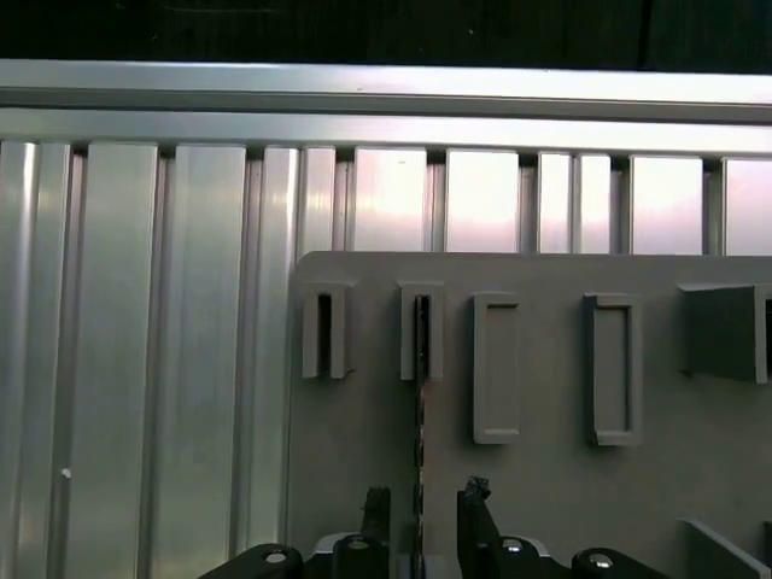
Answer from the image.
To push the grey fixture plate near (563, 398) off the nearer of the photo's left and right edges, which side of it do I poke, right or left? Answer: left
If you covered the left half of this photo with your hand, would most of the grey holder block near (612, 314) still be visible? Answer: yes
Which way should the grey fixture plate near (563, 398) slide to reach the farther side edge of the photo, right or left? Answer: left
